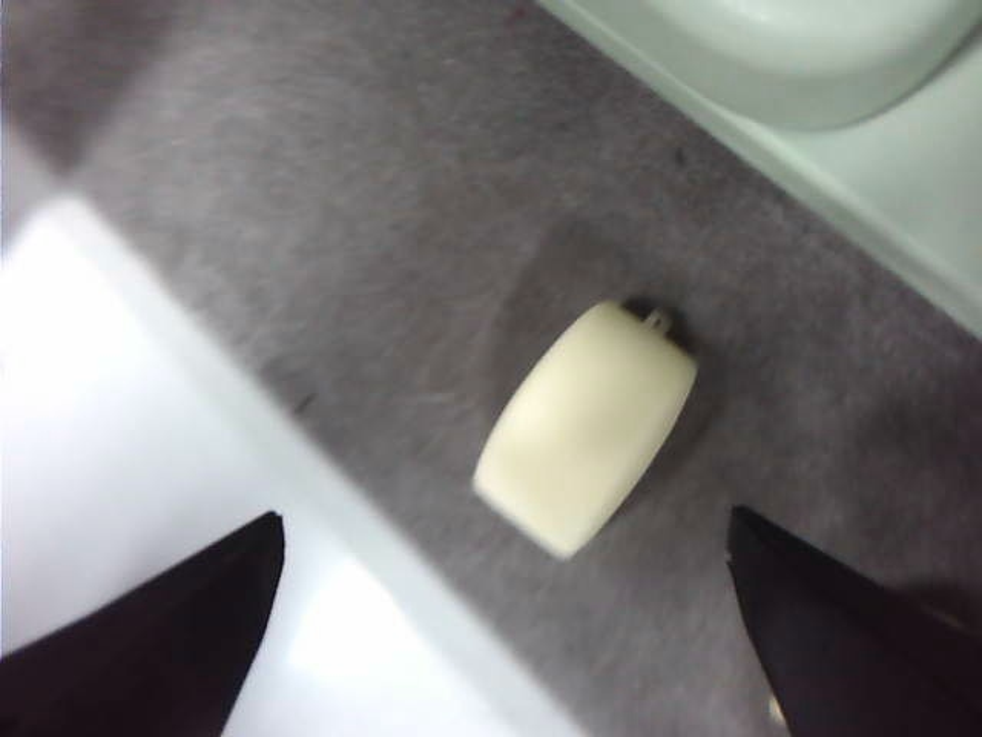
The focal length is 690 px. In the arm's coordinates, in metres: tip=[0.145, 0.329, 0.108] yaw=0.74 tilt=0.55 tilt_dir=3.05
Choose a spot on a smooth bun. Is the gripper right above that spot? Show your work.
Smooth bun: pixel (583, 426)
Going straight down, the gripper lands at: (574, 499)
Error right in the picture ≈ 0.002 m
Error up in the picture ≈ 0.017 m
Picture right, in the arm's axes = (cos(yaw), sin(yaw)) = (cos(0.74), sin(0.74)) = (0.738, 0.674)
Picture up, in the arm's axes = (-sin(yaw), cos(yaw)) = (-0.674, 0.738)
Move = error right · picture right + error up · picture up = 0.002 · (0.738, 0.674) + 0.017 · (-0.674, 0.738) = (-0.010, 0.014) m
Target = tip + move = (0.145, 0.329) + (-0.010, 0.014) = (0.135, 0.343) m
Distance to move = √((-0.010)² + 0.014²) = 0.017 m
Lined up (within 0.02 m)? 0.017 < 0.02, so yes
